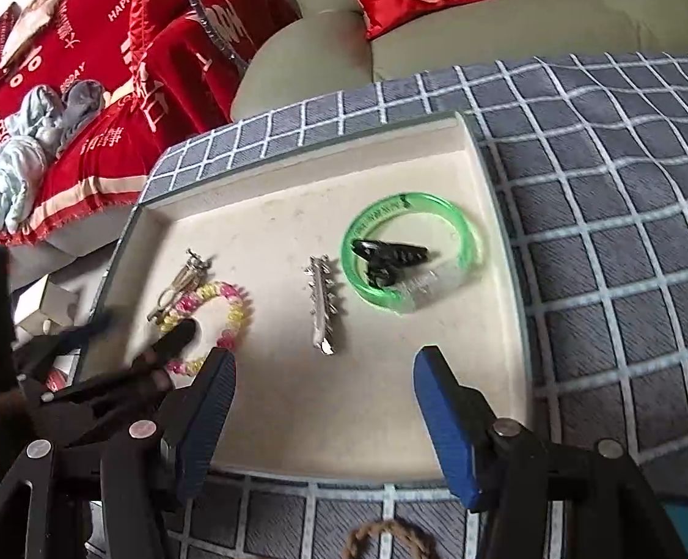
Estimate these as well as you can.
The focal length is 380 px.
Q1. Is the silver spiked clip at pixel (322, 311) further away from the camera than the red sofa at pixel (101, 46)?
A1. No

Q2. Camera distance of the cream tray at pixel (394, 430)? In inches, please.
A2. I'd say 6.7 in.

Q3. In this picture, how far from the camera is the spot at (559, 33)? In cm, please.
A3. Estimated at 42.1 cm.

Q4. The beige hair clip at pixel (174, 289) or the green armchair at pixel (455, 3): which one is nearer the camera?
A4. I'd say the beige hair clip.

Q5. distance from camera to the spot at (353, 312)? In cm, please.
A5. Roughly 20.9 cm from the viewpoint.

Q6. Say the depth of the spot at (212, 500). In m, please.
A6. 0.179 m from the camera.

